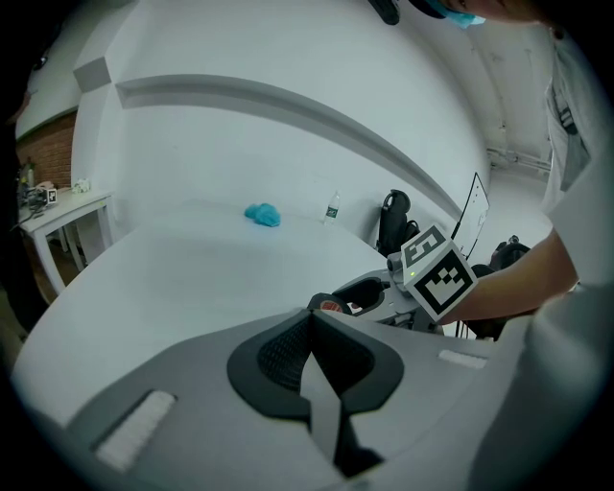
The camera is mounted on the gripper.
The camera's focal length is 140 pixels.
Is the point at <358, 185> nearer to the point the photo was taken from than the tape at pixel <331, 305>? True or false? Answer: False.
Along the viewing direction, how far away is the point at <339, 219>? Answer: 1.212 m.
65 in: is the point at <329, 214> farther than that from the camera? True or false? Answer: False.
